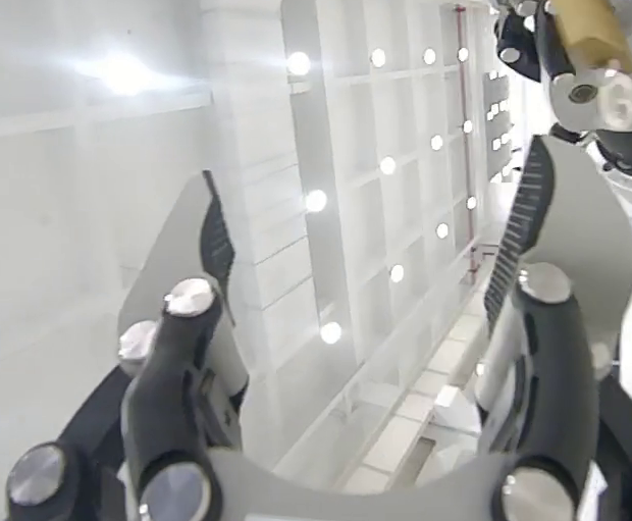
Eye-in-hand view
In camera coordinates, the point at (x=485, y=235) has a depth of seven hundred fifty-eight centimetres.
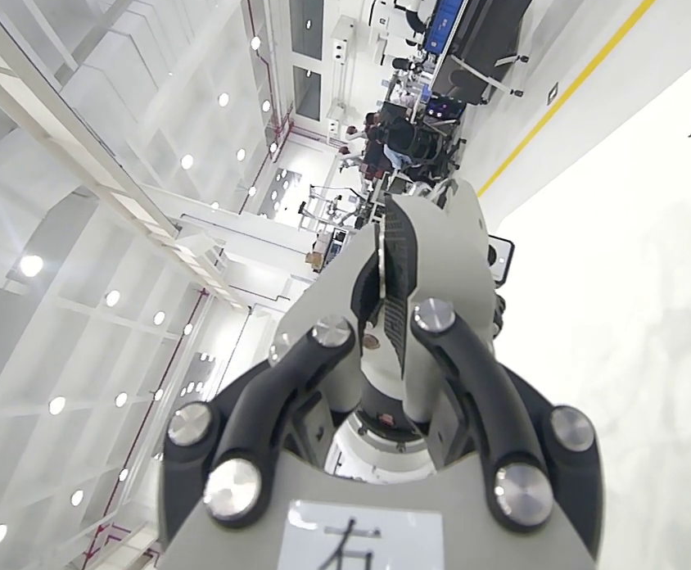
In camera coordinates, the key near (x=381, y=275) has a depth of thirteen centimetres.
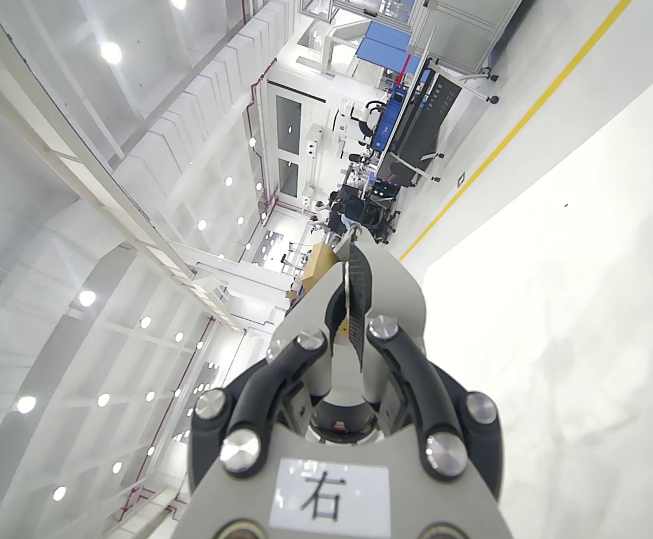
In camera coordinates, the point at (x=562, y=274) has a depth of thirty-one centimetres.
